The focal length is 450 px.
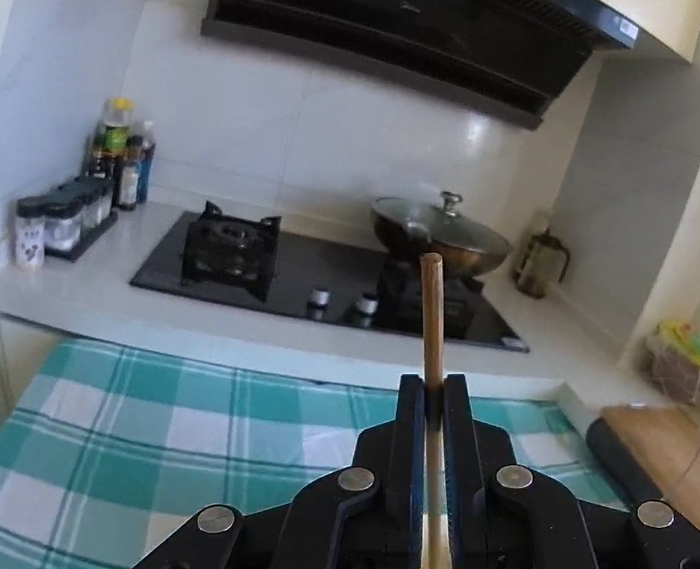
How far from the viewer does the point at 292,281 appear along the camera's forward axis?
853 mm

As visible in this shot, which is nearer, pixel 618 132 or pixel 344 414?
pixel 344 414

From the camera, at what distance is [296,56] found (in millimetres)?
997

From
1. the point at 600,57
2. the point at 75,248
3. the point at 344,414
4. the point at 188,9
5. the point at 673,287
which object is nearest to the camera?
the point at 344,414

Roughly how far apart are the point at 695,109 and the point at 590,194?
0.384m

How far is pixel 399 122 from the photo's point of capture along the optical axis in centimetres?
109.3

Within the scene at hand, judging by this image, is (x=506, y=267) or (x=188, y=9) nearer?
(x=188, y=9)

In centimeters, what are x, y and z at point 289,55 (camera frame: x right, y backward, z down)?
(-16.3, -99.5, -54.6)

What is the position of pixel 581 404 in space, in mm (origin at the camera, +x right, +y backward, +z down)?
(390, -687, 211)

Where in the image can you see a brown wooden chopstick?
(432, 316)

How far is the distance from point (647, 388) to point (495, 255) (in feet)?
1.427

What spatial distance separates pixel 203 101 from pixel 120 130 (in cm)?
22.7

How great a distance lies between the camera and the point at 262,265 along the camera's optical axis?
852mm

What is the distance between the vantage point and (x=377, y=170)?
1137mm

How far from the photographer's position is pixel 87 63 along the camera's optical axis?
2.377 ft

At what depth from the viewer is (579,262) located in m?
1.069

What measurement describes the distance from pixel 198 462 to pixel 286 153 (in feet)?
2.652

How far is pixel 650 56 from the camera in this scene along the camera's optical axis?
2.705ft
